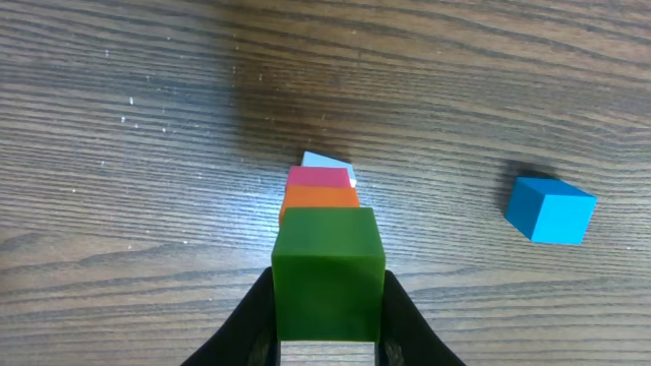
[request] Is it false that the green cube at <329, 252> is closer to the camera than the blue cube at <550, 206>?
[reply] no
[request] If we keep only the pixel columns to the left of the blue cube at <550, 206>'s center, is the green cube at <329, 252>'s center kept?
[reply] yes
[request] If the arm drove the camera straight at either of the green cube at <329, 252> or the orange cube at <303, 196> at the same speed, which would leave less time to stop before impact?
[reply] the green cube
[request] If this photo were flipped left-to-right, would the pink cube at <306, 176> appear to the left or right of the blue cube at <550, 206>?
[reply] right
